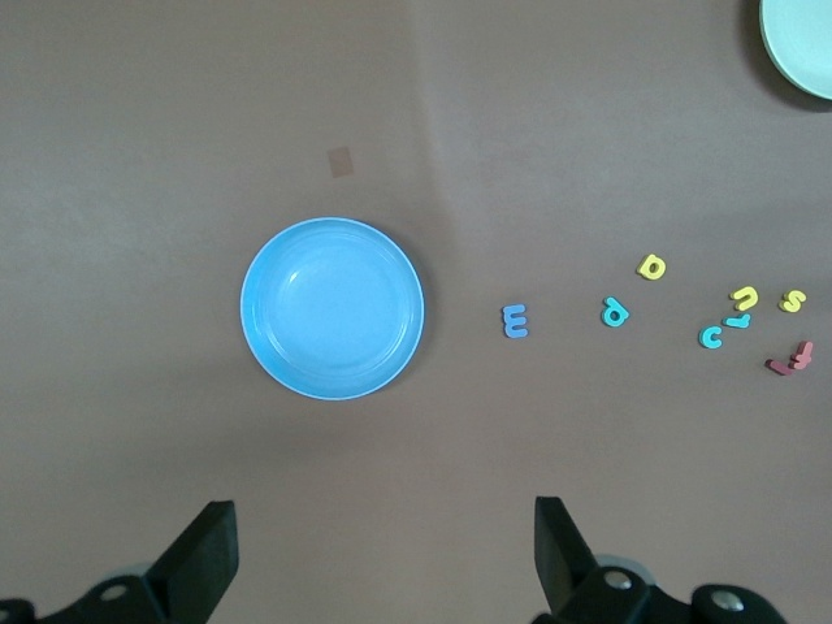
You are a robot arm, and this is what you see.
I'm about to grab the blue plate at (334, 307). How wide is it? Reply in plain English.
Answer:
From the image, the width of the blue plate at (334, 307) is estimated at 19.7 cm.
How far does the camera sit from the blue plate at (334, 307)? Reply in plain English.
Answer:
The camera is separated from the blue plate at (334, 307) by 56.1 cm.
